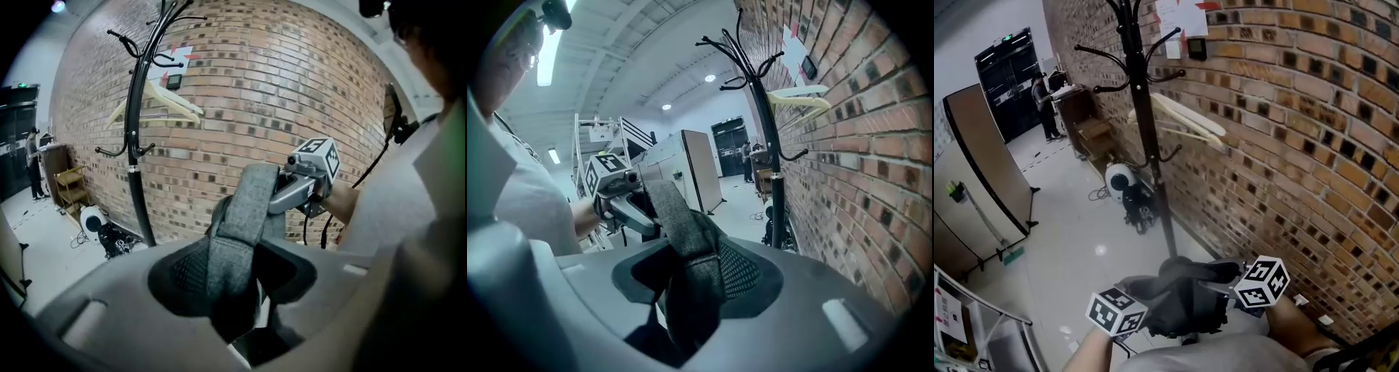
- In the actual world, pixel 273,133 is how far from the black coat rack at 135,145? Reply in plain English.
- My estimate is 618 mm.
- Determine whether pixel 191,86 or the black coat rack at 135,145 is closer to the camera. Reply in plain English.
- Looks like the black coat rack at 135,145.
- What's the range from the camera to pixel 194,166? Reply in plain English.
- Estimated at 626 mm.
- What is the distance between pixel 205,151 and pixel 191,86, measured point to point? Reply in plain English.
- Roughly 384 mm.
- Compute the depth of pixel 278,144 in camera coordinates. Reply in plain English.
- Its depth is about 561 mm.
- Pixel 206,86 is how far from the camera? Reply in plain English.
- Roughly 463 mm.
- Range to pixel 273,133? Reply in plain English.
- About 541 mm from the camera.
